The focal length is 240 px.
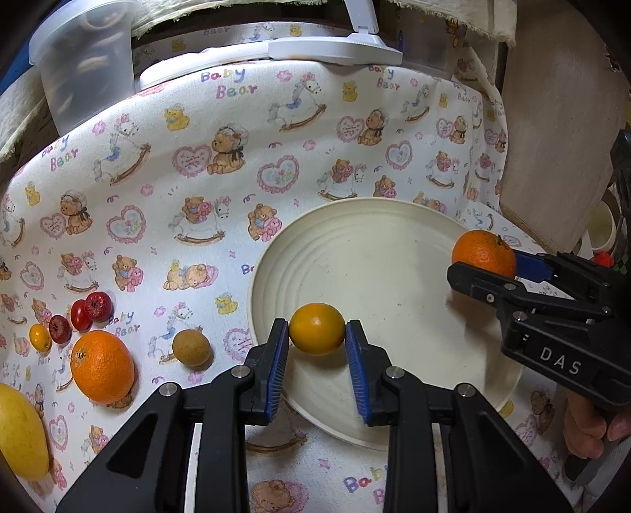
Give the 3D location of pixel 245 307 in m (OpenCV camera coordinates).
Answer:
(-0.049, 0.032, 0.166)

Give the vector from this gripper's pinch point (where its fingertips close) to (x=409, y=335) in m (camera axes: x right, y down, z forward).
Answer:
(0.063, 0.012, 0.015)

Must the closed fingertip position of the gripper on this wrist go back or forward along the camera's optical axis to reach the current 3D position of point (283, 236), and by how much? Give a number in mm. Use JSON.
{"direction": "forward", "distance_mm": 47}

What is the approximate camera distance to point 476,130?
0.245 meters

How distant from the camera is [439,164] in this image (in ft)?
0.781

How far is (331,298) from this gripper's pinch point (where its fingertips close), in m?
0.039

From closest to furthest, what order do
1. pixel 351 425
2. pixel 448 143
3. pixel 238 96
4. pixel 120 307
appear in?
1. pixel 351 425
2. pixel 238 96
3. pixel 120 307
4. pixel 448 143

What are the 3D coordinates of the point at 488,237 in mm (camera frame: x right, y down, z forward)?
(115, -17, 130)

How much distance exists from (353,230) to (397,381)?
149mm

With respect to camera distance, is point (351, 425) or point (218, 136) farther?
point (218, 136)

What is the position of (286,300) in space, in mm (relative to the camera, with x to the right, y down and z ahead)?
(-18, 25, 160)

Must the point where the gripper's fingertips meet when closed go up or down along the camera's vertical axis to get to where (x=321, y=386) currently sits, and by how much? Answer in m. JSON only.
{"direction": "down", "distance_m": 0.033}

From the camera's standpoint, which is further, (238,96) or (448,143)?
(448,143)

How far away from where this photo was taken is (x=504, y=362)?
0.372ft

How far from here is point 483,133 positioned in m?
0.257

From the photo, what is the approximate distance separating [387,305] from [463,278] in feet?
0.184

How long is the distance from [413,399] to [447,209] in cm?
26.2

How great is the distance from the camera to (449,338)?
0.466 ft

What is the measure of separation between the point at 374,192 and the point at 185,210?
18.3cm

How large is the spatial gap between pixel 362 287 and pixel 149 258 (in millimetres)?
176

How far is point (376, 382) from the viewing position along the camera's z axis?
0.075 metres

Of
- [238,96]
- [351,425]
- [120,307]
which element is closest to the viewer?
[351,425]

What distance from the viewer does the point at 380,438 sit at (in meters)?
0.090

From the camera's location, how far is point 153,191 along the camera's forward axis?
14.4cm

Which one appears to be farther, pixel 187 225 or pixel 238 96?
pixel 187 225

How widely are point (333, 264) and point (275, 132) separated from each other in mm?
111

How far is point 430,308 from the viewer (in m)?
0.158
